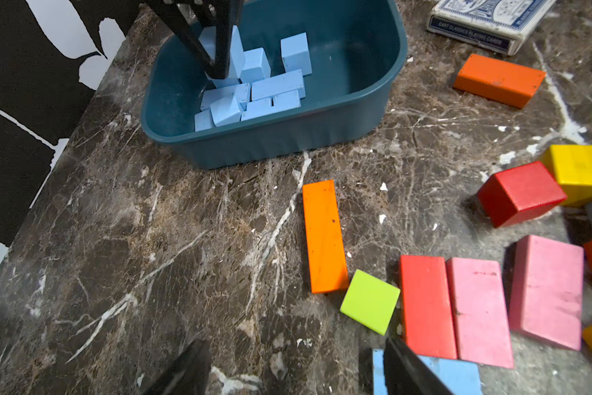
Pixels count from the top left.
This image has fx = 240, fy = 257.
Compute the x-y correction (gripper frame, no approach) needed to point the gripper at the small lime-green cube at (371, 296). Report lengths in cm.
right by 5.2 cm, then down by 3.2 cm
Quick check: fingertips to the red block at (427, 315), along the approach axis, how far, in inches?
2.1 in
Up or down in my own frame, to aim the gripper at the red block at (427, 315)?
down
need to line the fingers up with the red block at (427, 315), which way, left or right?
right
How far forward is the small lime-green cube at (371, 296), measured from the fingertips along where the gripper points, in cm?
5.7 cm
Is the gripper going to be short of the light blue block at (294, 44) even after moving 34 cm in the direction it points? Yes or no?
no
